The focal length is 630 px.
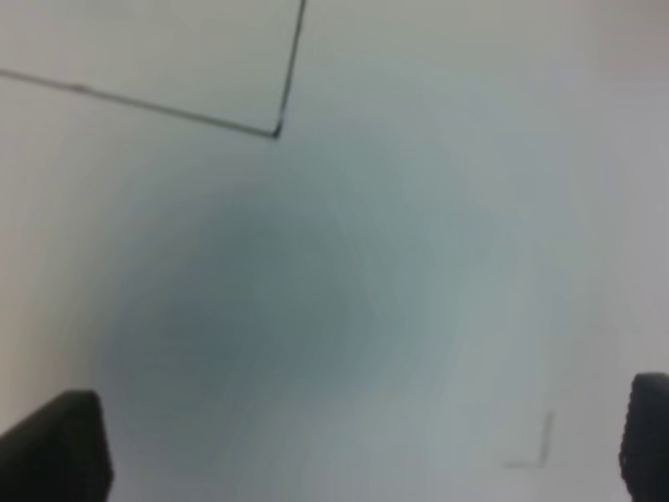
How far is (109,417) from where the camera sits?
11.63 inches

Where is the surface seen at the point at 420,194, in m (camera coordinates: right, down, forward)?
(0.049, -0.034, 0.370)

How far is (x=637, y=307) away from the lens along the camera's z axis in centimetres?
42.9

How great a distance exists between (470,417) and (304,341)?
0.370 feet

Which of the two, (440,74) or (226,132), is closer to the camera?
(226,132)

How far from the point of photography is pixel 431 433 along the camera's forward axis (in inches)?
14.17

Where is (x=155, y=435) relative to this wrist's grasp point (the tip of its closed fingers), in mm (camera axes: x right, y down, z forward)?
(-88, 57, 182)

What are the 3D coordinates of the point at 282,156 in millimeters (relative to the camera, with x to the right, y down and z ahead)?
(-29, -51, 339)

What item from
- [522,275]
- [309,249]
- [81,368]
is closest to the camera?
[81,368]

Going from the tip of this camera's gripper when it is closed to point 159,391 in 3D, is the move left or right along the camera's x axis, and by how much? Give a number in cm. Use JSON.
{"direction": "left", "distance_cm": 8.7}

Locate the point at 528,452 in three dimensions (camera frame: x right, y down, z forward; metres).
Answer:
(0.115, 0.120, 0.384)

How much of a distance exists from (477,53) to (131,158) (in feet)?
0.712

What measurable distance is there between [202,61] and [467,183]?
0.167 metres

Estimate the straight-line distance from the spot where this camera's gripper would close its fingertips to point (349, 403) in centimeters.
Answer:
22.8

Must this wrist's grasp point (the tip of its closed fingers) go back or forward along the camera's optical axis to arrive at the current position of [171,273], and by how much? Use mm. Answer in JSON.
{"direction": "forward", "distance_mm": 192}

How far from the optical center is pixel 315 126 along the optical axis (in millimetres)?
347

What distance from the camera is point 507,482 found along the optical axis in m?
0.377

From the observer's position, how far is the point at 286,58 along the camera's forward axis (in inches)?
13.54

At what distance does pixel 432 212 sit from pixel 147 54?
17.5cm

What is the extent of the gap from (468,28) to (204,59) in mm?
166

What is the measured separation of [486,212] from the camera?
0.387 meters

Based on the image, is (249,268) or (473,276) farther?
(473,276)

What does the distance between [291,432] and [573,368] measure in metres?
0.189

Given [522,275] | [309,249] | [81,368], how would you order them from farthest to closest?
[522,275] → [309,249] → [81,368]

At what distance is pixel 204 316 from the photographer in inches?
12.45

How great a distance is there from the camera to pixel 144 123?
31.3 cm
